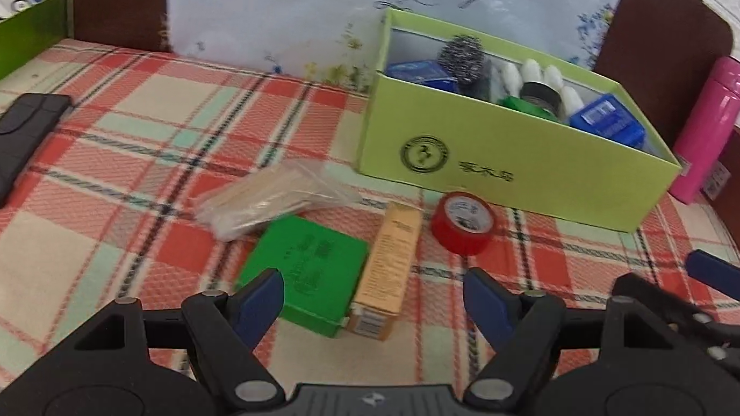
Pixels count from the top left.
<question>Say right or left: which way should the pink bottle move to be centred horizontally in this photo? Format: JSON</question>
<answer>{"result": "left"}</answer>
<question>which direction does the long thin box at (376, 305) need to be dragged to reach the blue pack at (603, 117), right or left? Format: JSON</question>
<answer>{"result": "right"}</answer>
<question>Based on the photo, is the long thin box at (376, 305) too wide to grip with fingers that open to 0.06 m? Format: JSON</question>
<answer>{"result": false}</answer>
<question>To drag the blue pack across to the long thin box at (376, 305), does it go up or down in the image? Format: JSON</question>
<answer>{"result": "down"}</answer>
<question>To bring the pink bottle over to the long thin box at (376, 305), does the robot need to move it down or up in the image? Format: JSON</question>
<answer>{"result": "down"}</answer>
